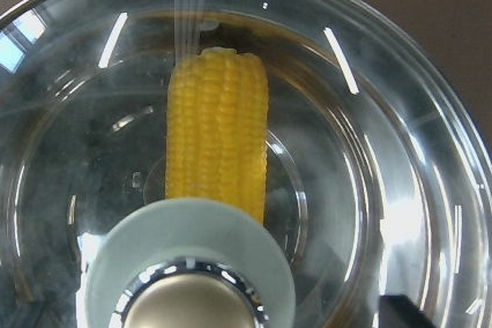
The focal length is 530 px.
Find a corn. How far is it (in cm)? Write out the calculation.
Location: (217, 91)
Endpoints: (168, 133), (265, 136)
Apparent span = sqrt((265 - 168)**2 + (136 - 133)**2) = 97 px
Actual span ~ 4.6 cm
Depth = focal length * actual span / apparent span = 530 * 4.6 / 97 = 25.1 cm
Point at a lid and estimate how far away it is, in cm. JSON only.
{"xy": [32, 147], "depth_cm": 25.4}
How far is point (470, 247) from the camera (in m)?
0.208
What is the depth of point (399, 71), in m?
0.204
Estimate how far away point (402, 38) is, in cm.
19.7
